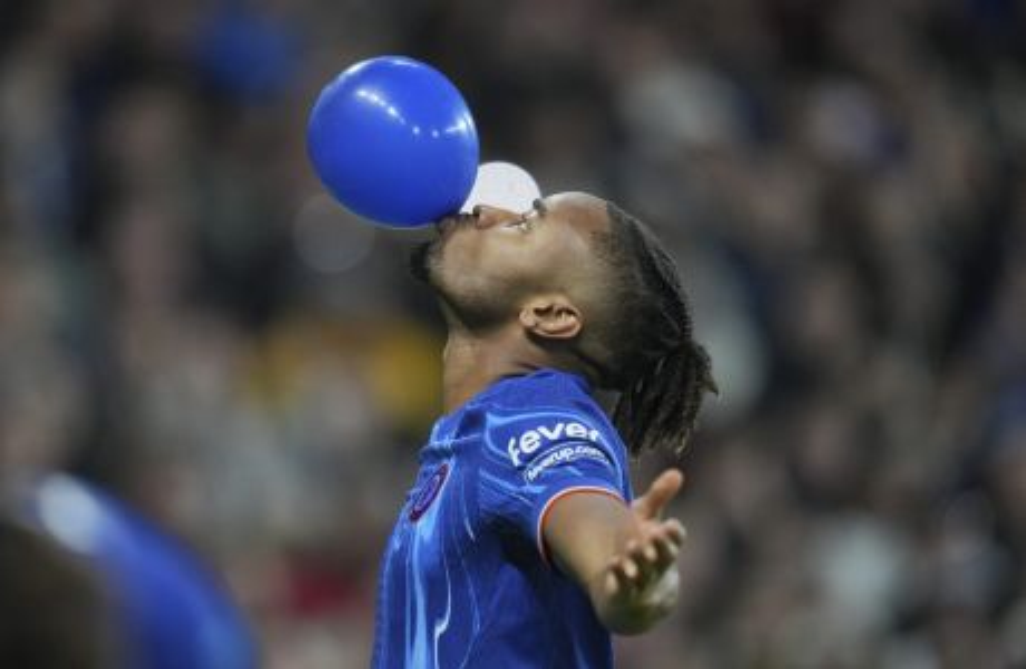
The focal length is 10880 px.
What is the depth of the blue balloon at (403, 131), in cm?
1212.8
